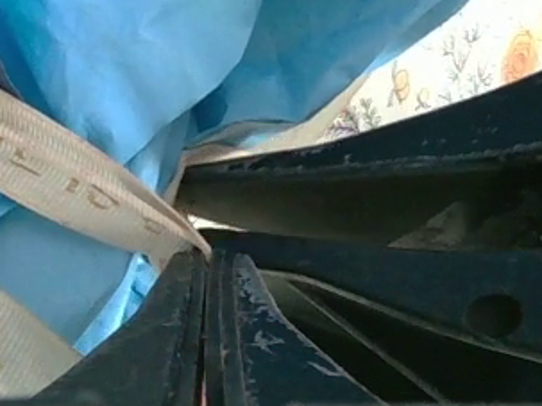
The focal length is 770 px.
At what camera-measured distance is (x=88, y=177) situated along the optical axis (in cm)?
13.9

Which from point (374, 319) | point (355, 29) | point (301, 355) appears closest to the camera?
point (301, 355)

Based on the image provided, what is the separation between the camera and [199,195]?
168mm

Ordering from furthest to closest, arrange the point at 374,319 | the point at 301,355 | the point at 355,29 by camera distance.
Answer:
1. the point at 355,29
2. the point at 374,319
3. the point at 301,355

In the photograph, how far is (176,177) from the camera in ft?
0.532

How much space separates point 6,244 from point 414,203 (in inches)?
3.21

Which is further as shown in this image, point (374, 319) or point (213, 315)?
point (374, 319)

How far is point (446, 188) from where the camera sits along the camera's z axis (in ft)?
0.469

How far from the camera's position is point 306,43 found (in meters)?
0.173

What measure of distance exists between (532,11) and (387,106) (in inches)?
5.09

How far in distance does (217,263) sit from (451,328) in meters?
0.040

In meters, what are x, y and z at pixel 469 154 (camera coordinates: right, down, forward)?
(0.035, -0.009, 0.137)

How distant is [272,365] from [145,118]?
0.223 ft

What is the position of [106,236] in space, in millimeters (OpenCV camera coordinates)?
(-31, 6, 144)

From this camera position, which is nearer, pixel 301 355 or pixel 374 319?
pixel 301 355

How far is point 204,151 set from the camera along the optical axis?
170mm

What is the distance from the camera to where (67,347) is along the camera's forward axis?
0.133 metres

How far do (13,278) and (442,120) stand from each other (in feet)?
0.291

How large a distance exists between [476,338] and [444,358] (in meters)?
0.016

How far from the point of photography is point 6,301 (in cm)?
13.0

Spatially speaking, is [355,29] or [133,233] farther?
[355,29]

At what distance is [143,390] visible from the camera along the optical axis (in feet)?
0.261

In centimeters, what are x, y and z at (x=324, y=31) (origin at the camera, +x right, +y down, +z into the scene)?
(1.2, -3.9, 17.2)
